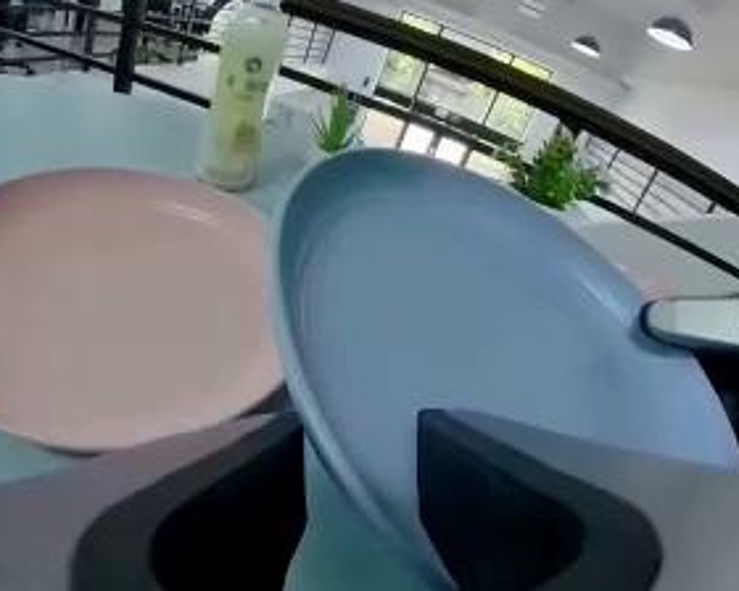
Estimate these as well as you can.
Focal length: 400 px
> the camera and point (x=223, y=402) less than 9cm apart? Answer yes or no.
no
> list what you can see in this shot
Two plates, a bottle, green plants, a table, dark railings, ceiling lamps, windows and the gripper fingers.
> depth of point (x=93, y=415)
About 17.3cm from the camera.
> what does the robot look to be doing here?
It seems to be handling a tilted plate next to another plate on a table.
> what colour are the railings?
Black
